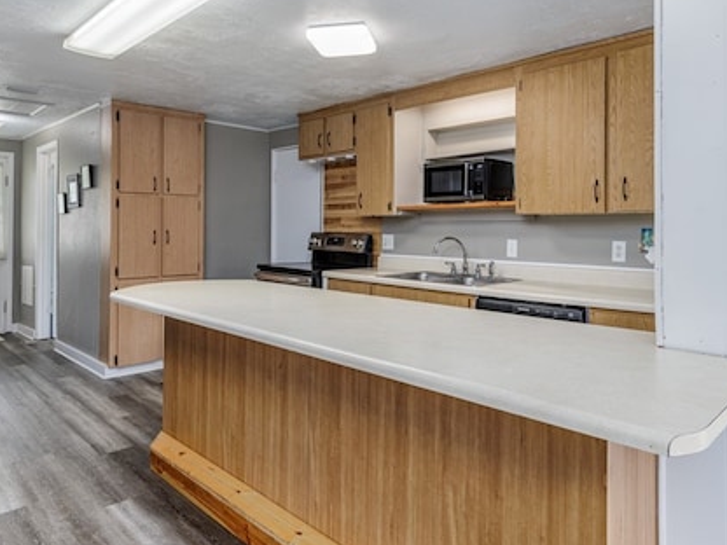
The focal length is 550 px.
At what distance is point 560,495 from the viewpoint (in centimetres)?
132

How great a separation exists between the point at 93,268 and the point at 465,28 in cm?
363

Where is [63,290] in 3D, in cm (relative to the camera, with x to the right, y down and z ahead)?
(-289, 17, 531)

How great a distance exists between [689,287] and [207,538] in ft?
6.45

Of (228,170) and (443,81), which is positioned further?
(228,170)

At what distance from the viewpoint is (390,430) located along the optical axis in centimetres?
171

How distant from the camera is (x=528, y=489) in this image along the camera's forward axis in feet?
4.53

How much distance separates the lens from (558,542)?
133 centimetres

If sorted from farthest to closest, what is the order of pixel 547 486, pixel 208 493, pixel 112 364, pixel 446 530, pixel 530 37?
pixel 112 364 > pixel 530 37 > pixel 208 493 > pixel 446 530 > pixel 547 486

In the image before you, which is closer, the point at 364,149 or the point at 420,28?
the point at 420,28

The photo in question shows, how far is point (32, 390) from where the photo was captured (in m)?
4.18

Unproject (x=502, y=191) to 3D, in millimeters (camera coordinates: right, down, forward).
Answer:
(926, -546, 3663)

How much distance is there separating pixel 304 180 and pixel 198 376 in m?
3.15

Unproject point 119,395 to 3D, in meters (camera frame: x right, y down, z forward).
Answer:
(-1.79, 0.90, 4.08)

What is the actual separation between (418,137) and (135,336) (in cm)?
283

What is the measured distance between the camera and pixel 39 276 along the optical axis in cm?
590

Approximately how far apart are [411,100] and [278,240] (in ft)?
7.44

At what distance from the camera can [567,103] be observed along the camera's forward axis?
3141 millimetres

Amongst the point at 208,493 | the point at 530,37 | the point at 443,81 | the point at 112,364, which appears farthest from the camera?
the point at 112,364

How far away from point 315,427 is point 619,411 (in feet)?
3.99

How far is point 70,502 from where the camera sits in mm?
2541

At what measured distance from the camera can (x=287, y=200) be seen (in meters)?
5.57

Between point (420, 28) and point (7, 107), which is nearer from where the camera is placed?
point (420, 28)
